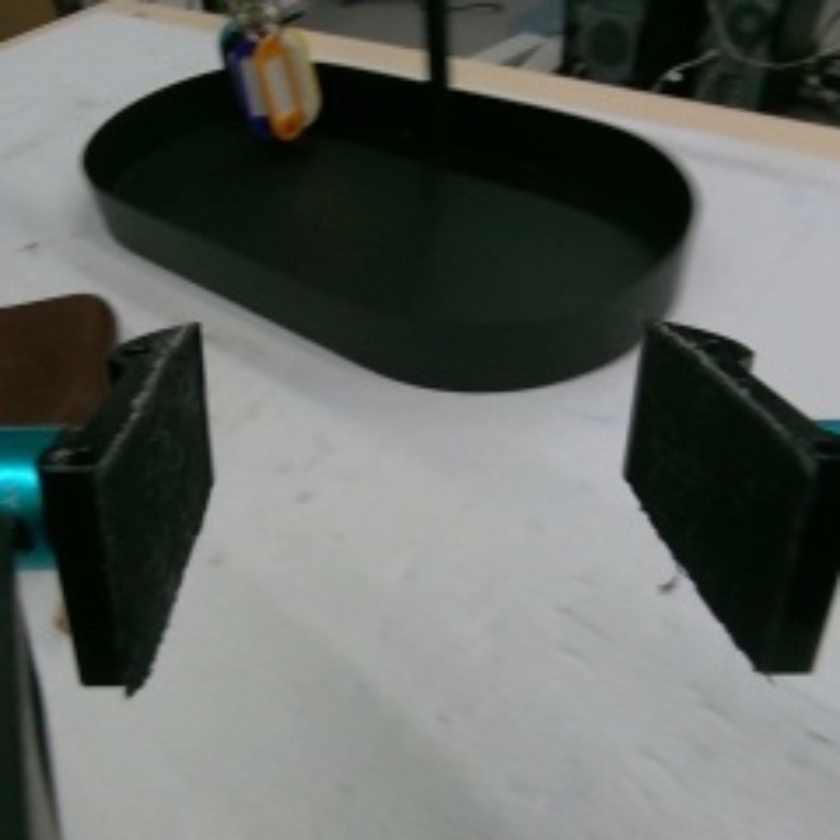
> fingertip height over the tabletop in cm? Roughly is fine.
roughly 10 centimetres
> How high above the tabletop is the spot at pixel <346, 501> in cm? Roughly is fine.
roughly 0 centimetres
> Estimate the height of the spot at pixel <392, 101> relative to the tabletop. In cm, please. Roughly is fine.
roughly 2 centimetres
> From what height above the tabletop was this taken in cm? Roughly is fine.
roughly 18 centimetres
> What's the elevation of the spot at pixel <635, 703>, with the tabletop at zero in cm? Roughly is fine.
roughly 0 centimetres
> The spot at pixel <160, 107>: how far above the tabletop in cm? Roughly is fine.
roughly 2 centimetres
